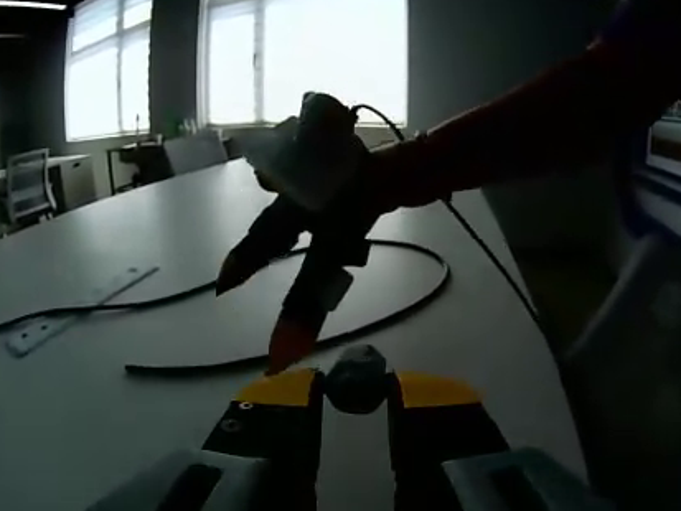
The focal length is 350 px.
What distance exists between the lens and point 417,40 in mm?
1969

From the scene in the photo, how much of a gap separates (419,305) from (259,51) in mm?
2699

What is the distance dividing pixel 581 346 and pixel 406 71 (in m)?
2.25

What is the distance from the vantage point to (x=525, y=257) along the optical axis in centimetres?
232.1

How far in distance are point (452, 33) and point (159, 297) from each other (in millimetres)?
2313

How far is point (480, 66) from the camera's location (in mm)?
1903

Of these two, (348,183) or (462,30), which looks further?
(462,30)

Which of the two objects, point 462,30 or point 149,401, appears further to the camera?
point 462,30

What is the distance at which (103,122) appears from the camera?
3.25 m

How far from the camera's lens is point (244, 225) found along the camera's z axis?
741 mm

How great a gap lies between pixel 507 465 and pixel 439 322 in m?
0.36

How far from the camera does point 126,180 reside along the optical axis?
10.084 ft

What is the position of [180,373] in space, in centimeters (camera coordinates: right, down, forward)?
(-16.0, 12.2, 31.0)

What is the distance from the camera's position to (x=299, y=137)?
0.21 metres

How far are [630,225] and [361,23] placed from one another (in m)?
2.25

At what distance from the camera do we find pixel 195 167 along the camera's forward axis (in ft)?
4.92

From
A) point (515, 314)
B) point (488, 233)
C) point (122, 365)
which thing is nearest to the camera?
point (122, 365)

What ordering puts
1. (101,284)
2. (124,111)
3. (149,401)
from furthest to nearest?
1. (124,111)
2. (101,284)
3. (149,401)

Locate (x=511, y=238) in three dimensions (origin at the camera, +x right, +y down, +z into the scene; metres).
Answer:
(1.231, -0.101, 2.290)

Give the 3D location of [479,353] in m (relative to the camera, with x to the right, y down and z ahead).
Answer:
(0.146, 0.108, 0.341)

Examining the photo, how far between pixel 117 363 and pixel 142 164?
2.99 meters

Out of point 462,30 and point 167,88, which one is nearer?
point 462,30

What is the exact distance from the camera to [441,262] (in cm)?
55.5
